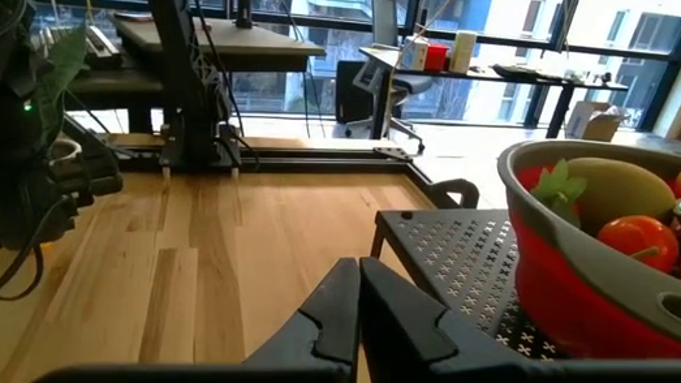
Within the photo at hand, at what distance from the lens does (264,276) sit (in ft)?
1.52

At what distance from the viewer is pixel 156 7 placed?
0.53 meters

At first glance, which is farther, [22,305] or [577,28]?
[577,28]

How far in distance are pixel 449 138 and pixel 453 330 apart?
3857mm

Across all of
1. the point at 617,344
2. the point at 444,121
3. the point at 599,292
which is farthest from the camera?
the point at 444,121

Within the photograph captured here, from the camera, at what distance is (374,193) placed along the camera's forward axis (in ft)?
2.29

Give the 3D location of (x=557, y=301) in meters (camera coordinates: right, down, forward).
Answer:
(0.102, 0.052, 0.200)

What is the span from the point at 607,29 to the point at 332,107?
8.995 ft

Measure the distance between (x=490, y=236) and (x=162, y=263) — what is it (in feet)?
1.12

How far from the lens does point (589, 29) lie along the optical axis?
4050 millimetres

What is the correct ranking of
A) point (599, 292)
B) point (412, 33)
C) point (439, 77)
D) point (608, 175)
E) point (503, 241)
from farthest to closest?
point (412, 33)
point (439, 77)
point (503, 241)
point (608, 175)
point (599, 292)

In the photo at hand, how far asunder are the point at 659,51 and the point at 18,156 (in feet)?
17.80

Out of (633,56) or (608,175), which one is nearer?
(608,175)

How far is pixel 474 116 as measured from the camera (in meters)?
4.00

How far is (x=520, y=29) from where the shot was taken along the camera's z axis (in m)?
3.85

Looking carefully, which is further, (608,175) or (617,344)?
(608,175)

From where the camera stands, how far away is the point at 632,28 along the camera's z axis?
414.8cm

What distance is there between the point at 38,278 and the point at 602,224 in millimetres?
481

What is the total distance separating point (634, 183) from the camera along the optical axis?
23.1 cm

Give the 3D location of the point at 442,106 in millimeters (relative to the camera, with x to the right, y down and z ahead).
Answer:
(916, -770, 3878)

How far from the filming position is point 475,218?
1.155 ft

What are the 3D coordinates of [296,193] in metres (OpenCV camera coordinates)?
(-0.070, 0.003, 0.662)

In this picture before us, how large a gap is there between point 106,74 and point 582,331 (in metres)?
1.02
